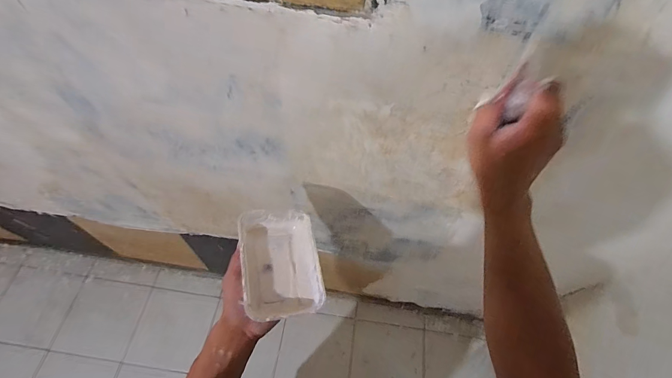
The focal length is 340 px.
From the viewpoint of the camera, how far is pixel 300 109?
21.27 inches

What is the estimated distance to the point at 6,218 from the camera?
119.1 centimetres

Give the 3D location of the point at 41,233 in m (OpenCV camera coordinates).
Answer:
(-1.162, 0.176, 1.337)

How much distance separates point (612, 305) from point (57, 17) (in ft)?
4.254

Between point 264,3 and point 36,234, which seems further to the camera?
point 36,234

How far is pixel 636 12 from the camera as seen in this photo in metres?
0.342

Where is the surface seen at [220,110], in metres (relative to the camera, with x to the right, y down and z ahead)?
(-0.195, -0.132, 0.572)

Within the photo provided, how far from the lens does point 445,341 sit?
1.385 meters

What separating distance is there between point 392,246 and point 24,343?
1.429 meters

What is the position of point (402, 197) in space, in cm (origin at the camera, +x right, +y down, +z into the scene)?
(14.0, 1.7, 72.1)

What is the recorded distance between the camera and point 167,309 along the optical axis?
1.389 meters

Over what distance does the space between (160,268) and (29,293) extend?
1.662ft

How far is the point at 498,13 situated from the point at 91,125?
71.7 cm

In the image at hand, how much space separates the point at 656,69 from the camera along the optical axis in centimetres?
38.9

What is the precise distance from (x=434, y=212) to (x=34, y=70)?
775 mm

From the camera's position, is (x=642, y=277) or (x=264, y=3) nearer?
(x=264, y=3)

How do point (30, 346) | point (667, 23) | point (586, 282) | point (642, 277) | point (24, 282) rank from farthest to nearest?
point (24, 282)
point (30, 346)
point (586, 282)
point (642, 277)
point (667, 23)

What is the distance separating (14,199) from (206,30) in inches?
42.03

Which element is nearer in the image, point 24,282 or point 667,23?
point 667,23

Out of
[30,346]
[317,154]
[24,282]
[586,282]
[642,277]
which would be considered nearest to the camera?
[317,154]

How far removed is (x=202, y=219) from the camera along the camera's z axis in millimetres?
987

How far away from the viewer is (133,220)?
1005mm

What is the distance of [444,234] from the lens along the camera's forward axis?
834mm
